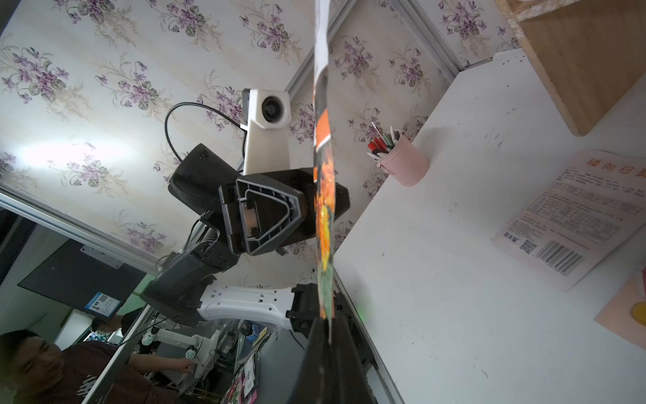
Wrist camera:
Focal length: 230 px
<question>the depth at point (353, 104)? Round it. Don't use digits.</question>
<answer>twenty-eight inches</answer>
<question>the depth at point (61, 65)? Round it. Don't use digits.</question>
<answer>twenty-one inches</answer>
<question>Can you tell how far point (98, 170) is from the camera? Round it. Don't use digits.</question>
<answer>twenty-three inches</answer>
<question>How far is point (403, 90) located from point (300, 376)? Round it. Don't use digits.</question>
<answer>thirty-three inches</answer>
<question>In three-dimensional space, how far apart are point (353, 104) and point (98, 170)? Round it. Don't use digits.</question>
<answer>twenty-nine inches</answer>
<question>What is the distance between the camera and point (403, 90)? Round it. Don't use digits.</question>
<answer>thirty inches</answer>
